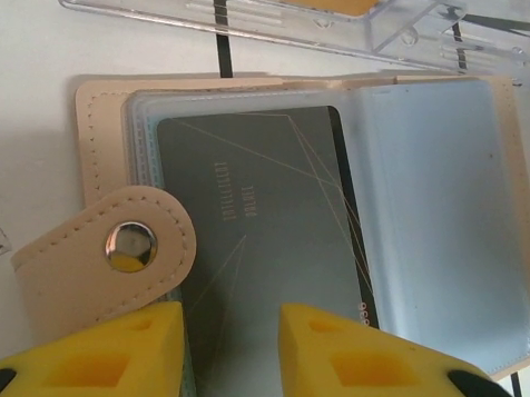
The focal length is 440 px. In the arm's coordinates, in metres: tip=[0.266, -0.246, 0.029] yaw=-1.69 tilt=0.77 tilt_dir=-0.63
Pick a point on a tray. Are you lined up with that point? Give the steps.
Tray: pixel (406, 16)
Going straight down, the gripper lands at: (205, 313)
Error right in the picture ≈ 0.079 m
Error up in the picture ≈ 0.098 m
Picture right, in the arm's axes = (cos(yaw), sin(yaw)) = (cos(-1.69), sin(-1.69)) = (-0.119, -0.993)
Picture up, in the arm's axes = (-sin(yaw), cos(yaw)) = (0.993, -0.119)
Move = error right × picture right + error up × picture up = 0.079 × (-0.119, -0.993) + 0.098 × (0.993, -0.119) = (0.088, -0.090) m
New position = tip + move = (0.266, -0.246) + (0.088, -0.090) = (0.354, -0.336) m
Distance to move = √(0.088² + (-0.090)²) = 0.126 m
Lined up (within 0.02 m)? 0.126 ≥ 0.02, so no
